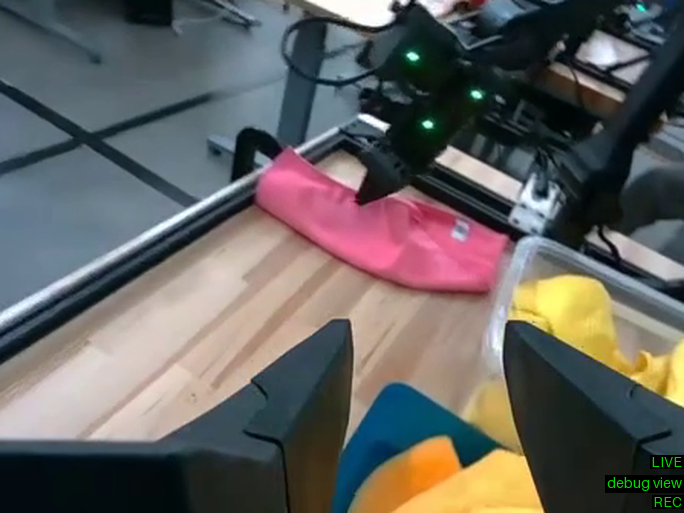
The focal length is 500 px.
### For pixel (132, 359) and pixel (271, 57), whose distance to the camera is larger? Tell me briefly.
Pixel (271, 57) is deeper.

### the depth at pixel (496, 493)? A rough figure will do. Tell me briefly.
It's roughly 29 cm from the lens.

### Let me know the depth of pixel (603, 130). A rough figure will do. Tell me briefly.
The camera is 59 cm from pixel (603, 130).

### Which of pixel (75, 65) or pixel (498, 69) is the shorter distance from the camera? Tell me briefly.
Should be pixel (498, 69).

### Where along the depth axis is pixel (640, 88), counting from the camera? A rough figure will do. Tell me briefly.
The depth is 55 cm.

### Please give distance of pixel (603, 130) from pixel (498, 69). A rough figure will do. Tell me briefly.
Close to 21 cm.

